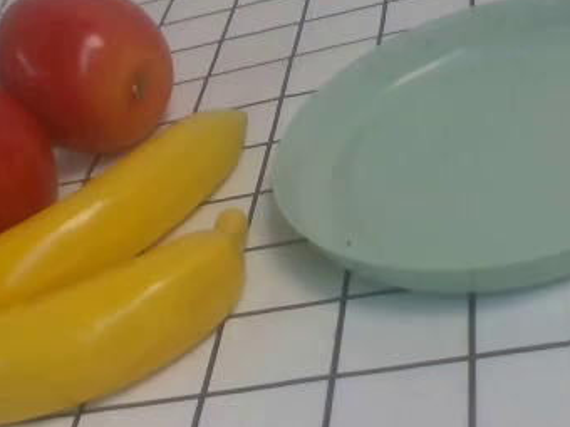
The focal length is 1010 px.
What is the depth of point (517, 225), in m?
0.37
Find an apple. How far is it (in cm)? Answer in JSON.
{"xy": [79, 54], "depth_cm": 45.6}
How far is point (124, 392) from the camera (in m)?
0.37
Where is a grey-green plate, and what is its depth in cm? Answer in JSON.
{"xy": [518, 139], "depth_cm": 40.9}
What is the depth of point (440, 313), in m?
0.35
